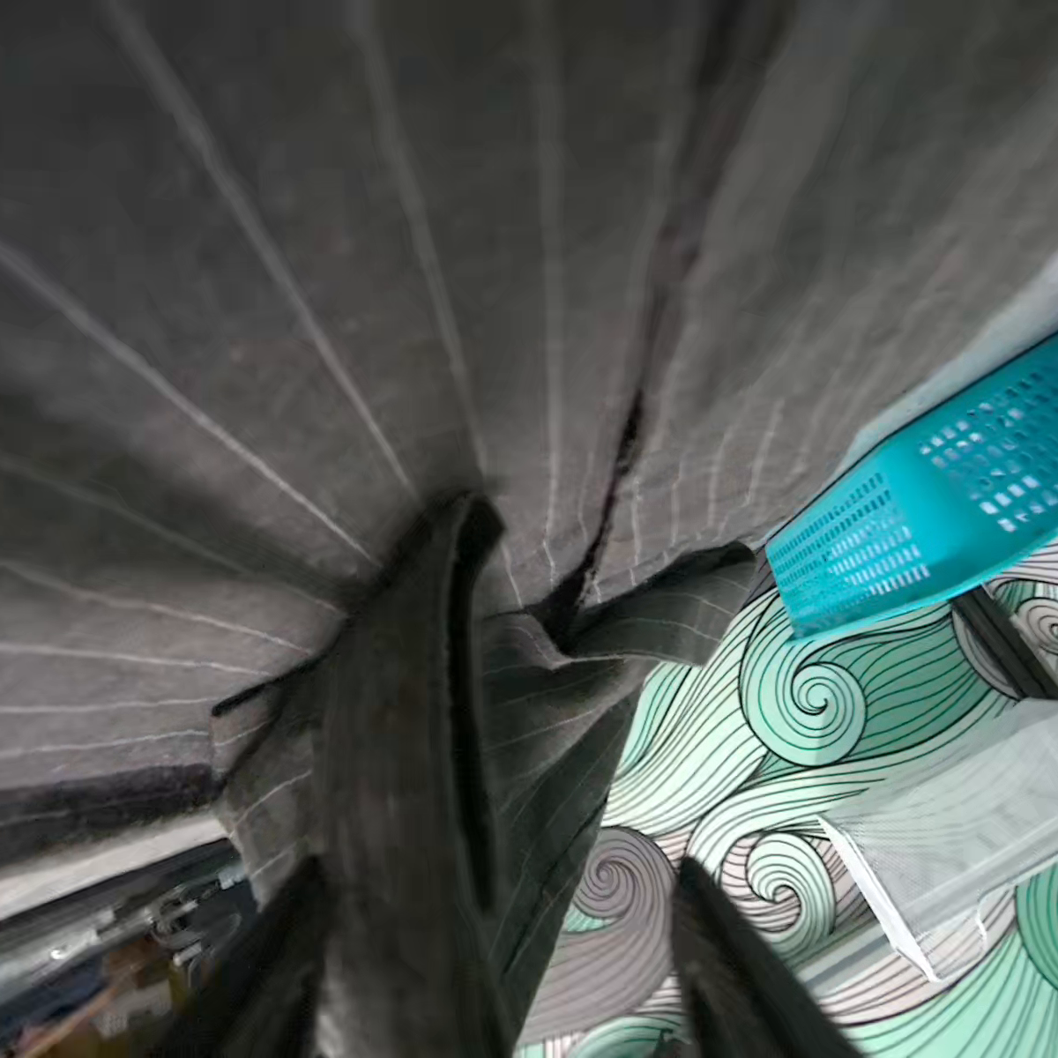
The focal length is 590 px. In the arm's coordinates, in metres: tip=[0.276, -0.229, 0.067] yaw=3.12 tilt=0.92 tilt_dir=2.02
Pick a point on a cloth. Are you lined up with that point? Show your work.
Cloth: at (132, 288)
Spot straight below the gripper: (350, 595)
Offset right in the image ~ 0.002 m
Offset up in the image ~ 0.072 m
Image right, in the arm's axes = (cos(yaw), sin(yaw)) = (cos(3.12), sin(3.12)) = (-1.000, 0.022)
Image up, in the arm's axes = (-sin(yaw), cos(yaw)) = (-0.022, -1.000)
Move = offset right * image right + offset up * image up = 0.002 * (-1.000, 0.022) + 0.072 * (-0.022, -1.000) = (-0.004, -0.072) m
New position = tip + move = (0.276, -0.229) + (-0.004, -0.072) = (0.272, -0.301) m
Distance to move = sqrt((-0.004)**2 + (-0.072)**2) = 0.072 m
Lined up (within 0.02 m)? 0.072 >= 0.02, so no
